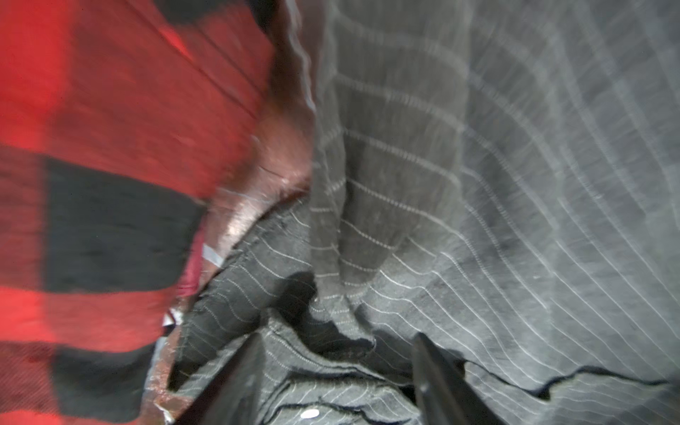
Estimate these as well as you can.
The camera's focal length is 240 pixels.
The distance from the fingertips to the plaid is 3.8 inches.
